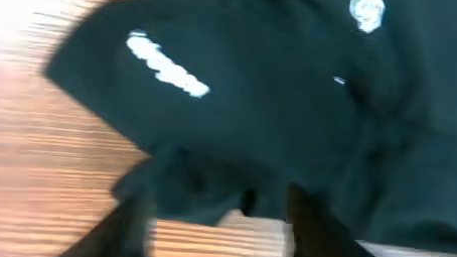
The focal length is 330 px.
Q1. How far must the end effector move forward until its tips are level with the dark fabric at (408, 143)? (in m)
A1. 0.124 metres more.

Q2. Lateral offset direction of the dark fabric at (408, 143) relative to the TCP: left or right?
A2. The answer is right.

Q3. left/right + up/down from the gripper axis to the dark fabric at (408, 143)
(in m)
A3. It's 0.137 metres to the right and 0.073 metres down in the gripper's frame.

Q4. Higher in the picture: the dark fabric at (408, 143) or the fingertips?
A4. In the picture, the dark fabric at (408, 143) appears higher than the fingertips.

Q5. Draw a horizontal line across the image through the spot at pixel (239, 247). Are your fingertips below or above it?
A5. The fingertips appear above the spot at pixel (239, 247) in the image.

